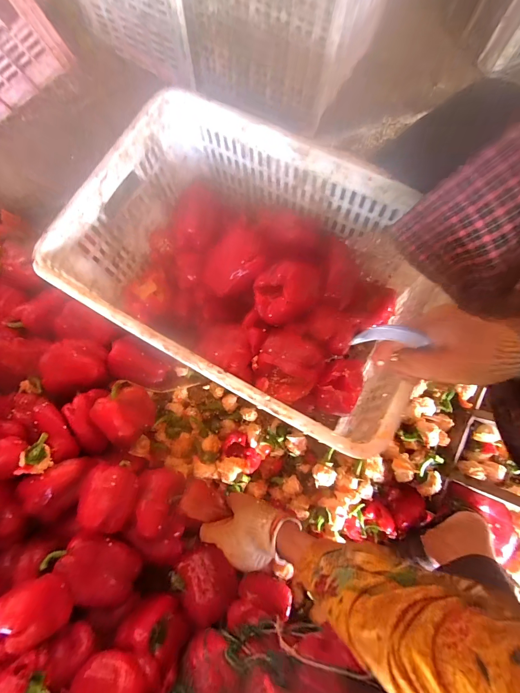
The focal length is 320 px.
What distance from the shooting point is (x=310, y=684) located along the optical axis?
1.041 feet

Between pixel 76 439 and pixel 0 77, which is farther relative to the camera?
pixel 0 77

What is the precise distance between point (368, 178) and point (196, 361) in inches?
13.48

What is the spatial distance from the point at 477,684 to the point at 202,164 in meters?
0.736

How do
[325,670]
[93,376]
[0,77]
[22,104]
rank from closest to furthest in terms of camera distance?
[325,670] < [93,376] < [0,77] < [22,104]

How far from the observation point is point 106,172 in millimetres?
462

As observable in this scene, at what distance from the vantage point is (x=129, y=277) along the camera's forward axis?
0.620m

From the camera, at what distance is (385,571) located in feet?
1.025

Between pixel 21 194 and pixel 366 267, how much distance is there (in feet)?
2.609

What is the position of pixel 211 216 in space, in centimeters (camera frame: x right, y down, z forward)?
(-9.9, -26.8, 65.3)

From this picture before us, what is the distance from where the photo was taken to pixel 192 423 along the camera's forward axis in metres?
0.632

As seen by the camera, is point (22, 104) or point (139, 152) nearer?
point (139, 152)

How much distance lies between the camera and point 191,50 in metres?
0.718

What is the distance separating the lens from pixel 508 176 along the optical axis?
0.961 feet

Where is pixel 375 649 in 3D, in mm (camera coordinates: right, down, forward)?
(95, 250, 261)

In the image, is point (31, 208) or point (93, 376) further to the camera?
point (31, 208)

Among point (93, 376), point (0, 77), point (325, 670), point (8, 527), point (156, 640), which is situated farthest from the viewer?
point (0, 77)

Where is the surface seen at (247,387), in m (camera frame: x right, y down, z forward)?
(-0.014, 0.047, 0.367)

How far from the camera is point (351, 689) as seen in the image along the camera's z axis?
0.311m

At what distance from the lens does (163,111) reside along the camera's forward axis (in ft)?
1.674

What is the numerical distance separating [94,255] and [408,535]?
2.328ft

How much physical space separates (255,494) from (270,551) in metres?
0.156

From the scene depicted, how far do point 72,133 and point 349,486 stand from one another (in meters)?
1.006
